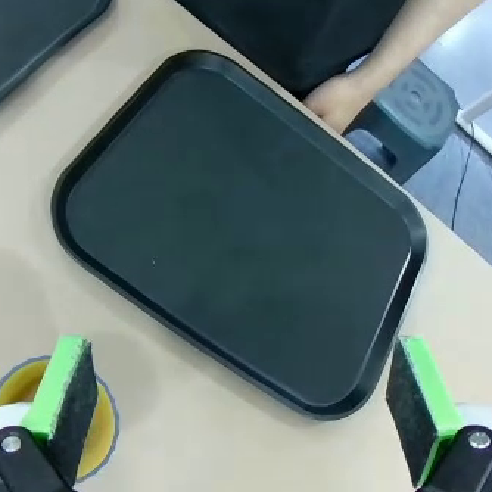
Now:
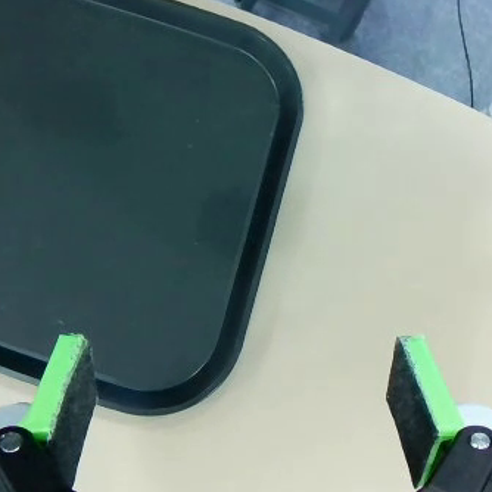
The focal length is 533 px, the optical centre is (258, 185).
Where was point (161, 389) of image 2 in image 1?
[316, 406]
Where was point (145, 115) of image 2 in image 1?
[339, 230]
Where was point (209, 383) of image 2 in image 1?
[350, 407]
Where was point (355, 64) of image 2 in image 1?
[450, 236]
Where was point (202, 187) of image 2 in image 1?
[363, 285]
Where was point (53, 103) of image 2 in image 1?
[287, 203]
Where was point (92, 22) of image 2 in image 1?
[315, 159]
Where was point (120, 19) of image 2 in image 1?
[332, 164]
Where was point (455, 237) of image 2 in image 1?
[487, 357]
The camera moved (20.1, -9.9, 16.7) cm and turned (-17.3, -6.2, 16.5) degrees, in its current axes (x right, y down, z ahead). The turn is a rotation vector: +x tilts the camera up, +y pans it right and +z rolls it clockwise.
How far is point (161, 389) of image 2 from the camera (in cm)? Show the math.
Match in image 1: (316, 406)
Lens distortion: too large to triangulate
Depth ≈ 31.9 cm
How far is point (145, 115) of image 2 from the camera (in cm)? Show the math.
Match in image 1: (339, 230)
Lens distortion: small
Without the rotation = (339, 230) rotated by (17.3, 6.2, -16.5) degrees = (388, 33)
Parallax in x = 388 - 145 = 243 px
Pixels from centre = 388 - 258 = 130 px
Depth = (focal length * move right - pixels from centre * move ahead) / parallax = (533 * 20.1 - 130 * 16.7) / 243 = (10713.3 - 2171) / 243 = 8542.3 / 243 = 35.2 cm
